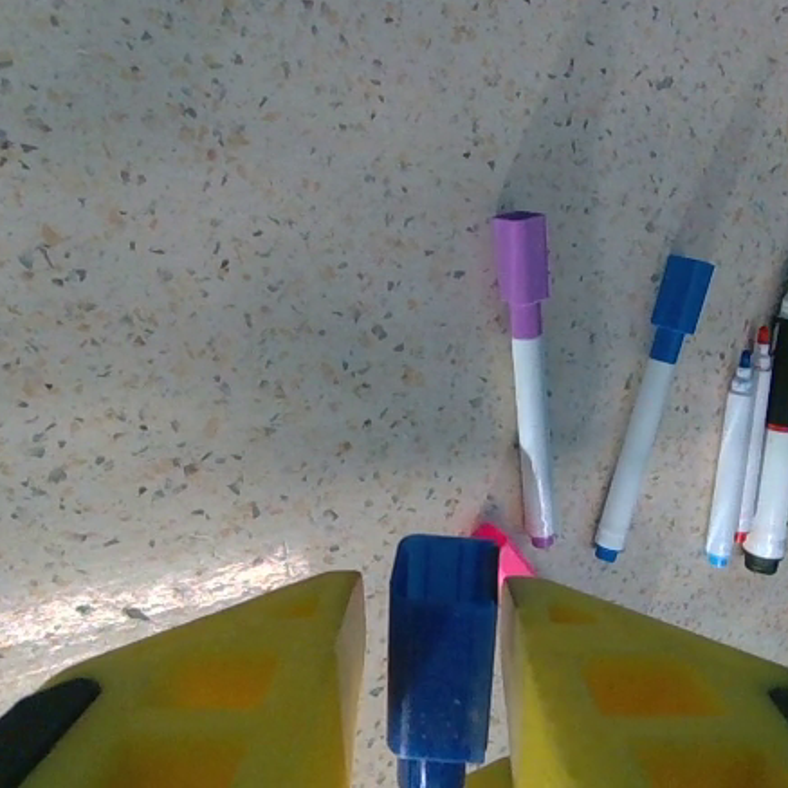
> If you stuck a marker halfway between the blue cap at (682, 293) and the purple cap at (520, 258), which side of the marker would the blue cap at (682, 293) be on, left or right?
Right
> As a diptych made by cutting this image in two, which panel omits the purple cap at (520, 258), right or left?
Left
